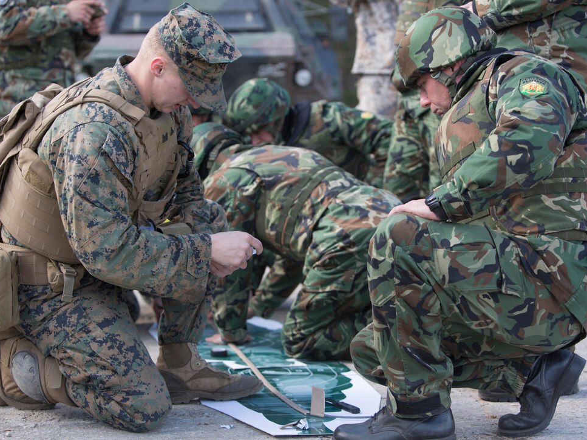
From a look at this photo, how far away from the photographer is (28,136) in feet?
8.94

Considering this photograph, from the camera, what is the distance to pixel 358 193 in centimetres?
362

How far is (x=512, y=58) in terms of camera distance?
7.97 feet

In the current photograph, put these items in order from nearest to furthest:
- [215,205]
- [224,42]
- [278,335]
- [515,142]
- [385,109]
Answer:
[515,142] < [224,42] < [215,205] < [278,335] < [385,109]

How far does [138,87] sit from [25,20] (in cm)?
239

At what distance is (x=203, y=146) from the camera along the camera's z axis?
13.5 feet

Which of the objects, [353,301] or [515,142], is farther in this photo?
[353,301]

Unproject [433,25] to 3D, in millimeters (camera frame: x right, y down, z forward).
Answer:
(422, -587, 2516)

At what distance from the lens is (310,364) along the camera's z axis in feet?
11.4

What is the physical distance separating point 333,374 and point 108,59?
187 inches

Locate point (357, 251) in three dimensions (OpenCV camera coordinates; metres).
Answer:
(0.27, 0.13, 3.48)

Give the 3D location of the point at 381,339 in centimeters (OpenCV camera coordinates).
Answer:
(26, 35, 244)

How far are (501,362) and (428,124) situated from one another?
2.26 metres

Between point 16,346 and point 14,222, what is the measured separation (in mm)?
412

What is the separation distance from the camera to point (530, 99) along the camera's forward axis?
2242 millimetres

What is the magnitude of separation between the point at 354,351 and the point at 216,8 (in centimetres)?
588

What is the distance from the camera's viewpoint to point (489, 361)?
2582mm

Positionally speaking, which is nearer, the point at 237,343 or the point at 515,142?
the point at 515,142

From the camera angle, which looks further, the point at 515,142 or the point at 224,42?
the point at 224,42

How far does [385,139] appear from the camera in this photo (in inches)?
195

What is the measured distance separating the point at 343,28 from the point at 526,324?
7047 millimetres

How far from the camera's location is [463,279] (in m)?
2.33

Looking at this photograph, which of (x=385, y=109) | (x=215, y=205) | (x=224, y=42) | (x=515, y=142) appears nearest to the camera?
(x=515, y=142)
